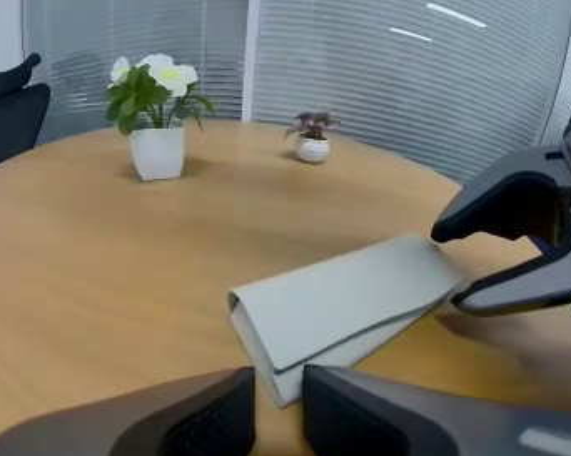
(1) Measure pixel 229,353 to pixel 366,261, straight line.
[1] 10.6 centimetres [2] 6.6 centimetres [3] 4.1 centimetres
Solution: 1
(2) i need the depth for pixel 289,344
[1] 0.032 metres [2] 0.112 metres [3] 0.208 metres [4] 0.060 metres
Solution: 2
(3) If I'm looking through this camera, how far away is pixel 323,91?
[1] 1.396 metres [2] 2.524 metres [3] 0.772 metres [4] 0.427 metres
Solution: 3
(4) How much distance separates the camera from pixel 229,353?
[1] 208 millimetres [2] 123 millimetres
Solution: 2
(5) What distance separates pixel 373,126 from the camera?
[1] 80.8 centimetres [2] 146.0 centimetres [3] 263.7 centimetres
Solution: 1
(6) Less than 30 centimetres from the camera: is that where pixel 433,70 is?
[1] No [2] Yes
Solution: 1
